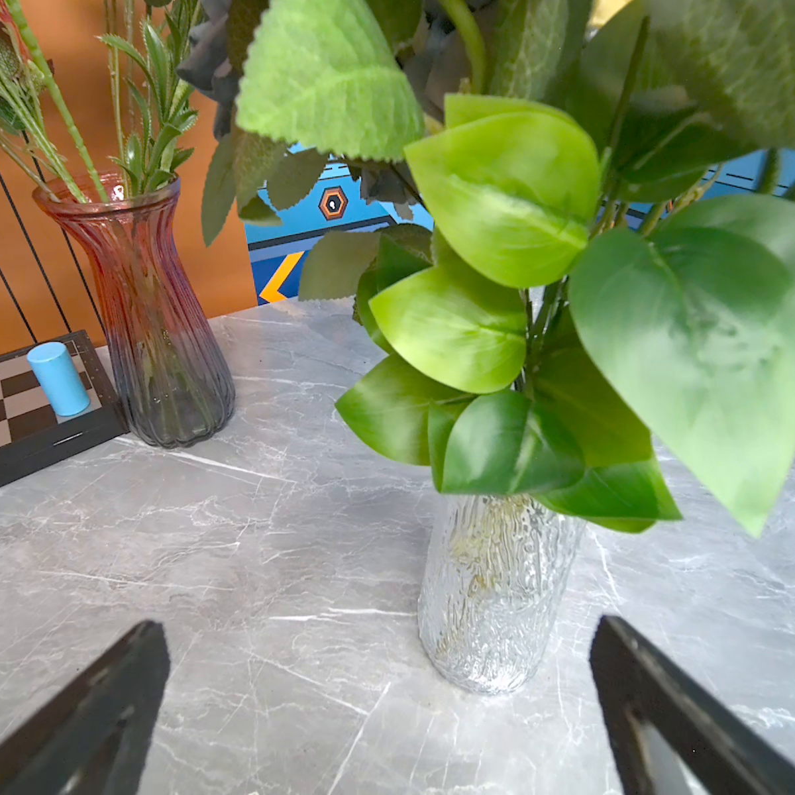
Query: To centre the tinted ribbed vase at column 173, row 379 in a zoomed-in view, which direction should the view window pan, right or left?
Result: left
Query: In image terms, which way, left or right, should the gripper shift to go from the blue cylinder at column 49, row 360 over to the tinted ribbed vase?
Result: right
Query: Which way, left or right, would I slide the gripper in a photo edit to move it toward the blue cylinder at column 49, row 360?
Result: left
